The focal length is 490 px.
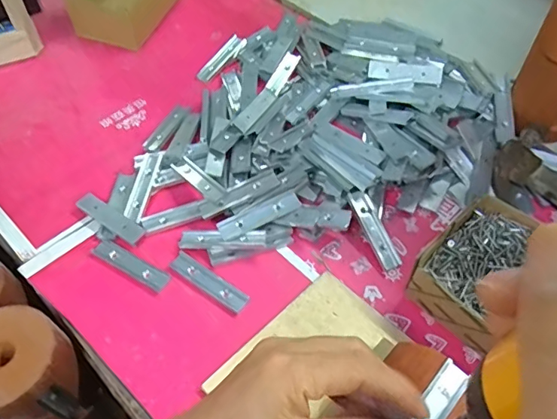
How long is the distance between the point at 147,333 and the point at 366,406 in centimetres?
21.1

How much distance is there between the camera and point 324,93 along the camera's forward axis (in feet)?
1.859

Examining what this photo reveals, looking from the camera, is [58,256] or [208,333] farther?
[58,256]

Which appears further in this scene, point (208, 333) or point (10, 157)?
point (10, 157)

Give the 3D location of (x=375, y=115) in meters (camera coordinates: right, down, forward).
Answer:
(0.101, -0.098, 0.508)

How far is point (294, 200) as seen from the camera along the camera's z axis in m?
0.456

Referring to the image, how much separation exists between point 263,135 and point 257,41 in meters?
0.183

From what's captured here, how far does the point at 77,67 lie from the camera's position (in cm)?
61.1

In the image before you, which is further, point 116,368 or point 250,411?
point 116,368

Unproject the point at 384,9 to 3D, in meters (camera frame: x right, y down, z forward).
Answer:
(0.150, -0.284, 0.692)

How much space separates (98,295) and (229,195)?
5.76 inches

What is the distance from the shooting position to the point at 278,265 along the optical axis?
17.38 inches

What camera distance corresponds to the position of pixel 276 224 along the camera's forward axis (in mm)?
453

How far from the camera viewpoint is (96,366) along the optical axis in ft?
1.311

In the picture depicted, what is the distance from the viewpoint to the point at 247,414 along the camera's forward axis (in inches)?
9.00

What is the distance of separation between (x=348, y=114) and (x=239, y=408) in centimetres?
38.1

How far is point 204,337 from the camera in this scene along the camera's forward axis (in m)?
0.403

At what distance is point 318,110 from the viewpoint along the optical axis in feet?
1.803

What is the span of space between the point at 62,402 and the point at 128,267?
0.121 meters

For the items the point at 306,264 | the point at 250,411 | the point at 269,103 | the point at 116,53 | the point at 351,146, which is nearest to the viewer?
the point at 250,411

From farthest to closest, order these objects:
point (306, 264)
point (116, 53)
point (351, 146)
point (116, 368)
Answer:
point (116, 53)
point (351, 146)
point (306, 264)
point (116, 368)

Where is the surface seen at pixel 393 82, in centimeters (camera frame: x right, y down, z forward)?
(12.4, -13.7, 52.4)

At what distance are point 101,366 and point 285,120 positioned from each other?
30.9cm
